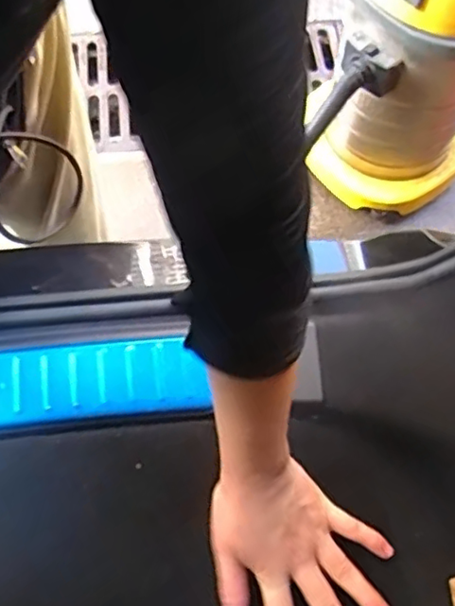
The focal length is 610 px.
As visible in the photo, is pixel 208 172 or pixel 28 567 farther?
pixel 28 567

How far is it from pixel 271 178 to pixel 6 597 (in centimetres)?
42.0

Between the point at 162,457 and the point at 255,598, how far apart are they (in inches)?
5.31

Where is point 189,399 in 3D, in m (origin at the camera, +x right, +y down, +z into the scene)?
(-0.033, 0.085, 0.549)

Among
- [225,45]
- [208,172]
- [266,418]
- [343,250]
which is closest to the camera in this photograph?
[225,45]

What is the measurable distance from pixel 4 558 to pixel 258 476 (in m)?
0.227

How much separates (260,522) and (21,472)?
0.702 feet

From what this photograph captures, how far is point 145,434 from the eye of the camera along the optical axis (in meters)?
0.547

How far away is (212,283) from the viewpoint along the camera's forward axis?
1.183 ft

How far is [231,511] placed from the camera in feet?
1.633

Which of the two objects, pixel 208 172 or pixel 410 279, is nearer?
pixel 208 172

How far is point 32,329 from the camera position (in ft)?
1.911

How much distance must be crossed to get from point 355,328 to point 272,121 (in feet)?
0.964

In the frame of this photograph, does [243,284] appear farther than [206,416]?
No

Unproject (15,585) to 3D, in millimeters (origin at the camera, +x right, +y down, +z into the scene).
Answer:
(-171, 229, 520)

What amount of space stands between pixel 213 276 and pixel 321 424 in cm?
25.8

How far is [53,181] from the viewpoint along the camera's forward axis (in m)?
0.680

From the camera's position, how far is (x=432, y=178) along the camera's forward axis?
1318 mm

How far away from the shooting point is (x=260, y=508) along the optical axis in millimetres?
484

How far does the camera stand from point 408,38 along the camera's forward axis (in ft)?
3.078

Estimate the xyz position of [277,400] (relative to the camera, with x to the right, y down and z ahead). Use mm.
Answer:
(36, 69, 439)

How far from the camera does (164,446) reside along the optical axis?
543 millimetres

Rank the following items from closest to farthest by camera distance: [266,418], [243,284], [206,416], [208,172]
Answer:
[208,172]
[243,284]
[266,418]
[206,416]
